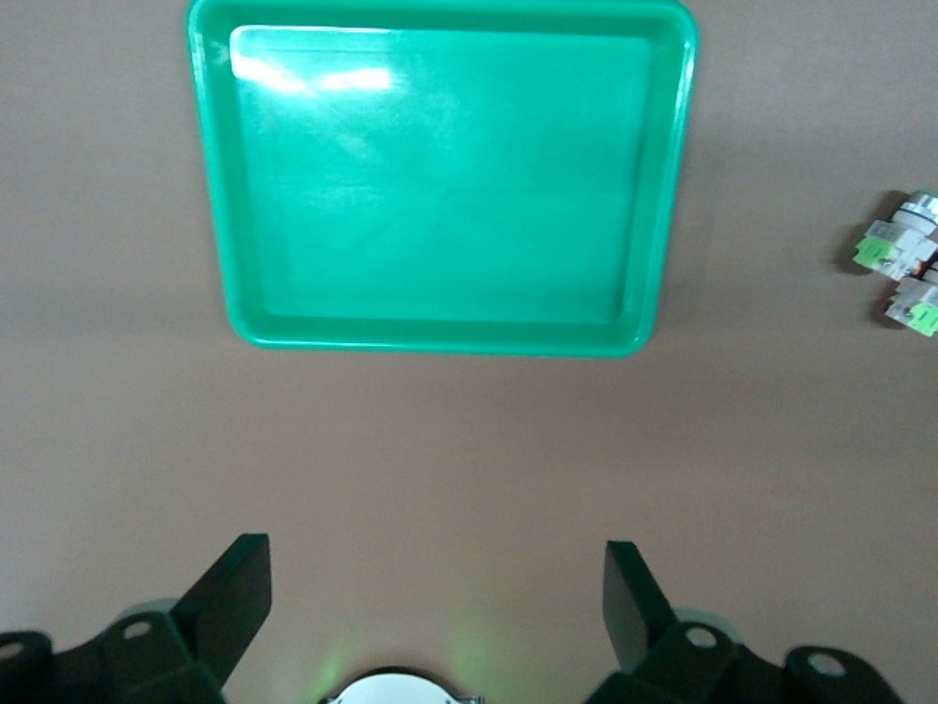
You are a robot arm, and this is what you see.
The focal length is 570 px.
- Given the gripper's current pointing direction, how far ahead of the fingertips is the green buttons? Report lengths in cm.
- 26.8 centimeters
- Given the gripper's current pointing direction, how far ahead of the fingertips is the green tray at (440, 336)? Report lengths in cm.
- 30.4 centimeters
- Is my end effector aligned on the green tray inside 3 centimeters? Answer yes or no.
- no
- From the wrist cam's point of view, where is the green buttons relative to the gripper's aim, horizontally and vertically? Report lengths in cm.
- right 32.1 centimeters; up 11.9 centimeters
